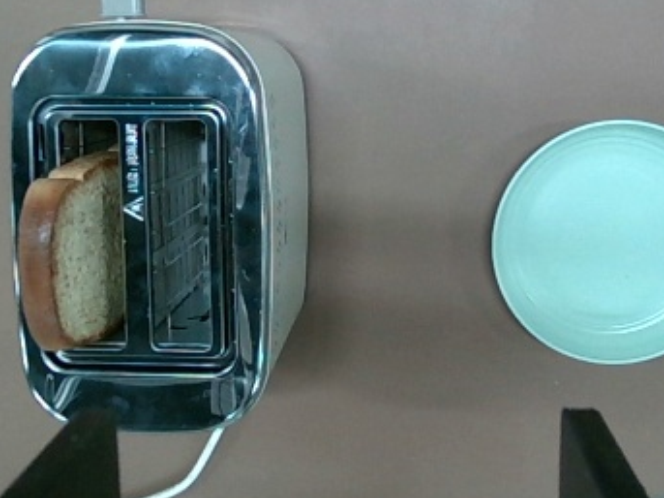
> Turn the picture a full 360 degrees. Is the toaster located at 266,229 now to the right or left of the toast located at 74,249?
right
> To move the toaster located at 266,229 onto the spot of the toast located at 74,249 by the shortest path, which way does it go in the image, left or right?
left
